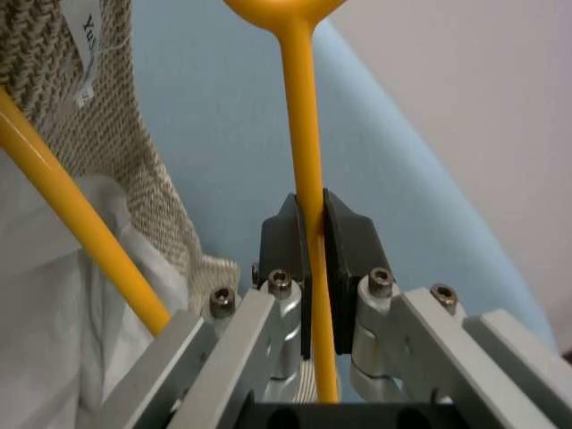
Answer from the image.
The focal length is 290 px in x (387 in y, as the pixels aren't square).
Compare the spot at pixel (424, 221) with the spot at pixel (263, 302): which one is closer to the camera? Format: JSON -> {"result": "spot at pixel (263, 302)"}
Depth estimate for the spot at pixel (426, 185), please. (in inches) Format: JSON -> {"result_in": 18.3}
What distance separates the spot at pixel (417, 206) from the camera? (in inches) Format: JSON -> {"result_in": 18.5}
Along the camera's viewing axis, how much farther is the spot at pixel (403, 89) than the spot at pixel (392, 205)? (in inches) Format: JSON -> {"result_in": 3.4}
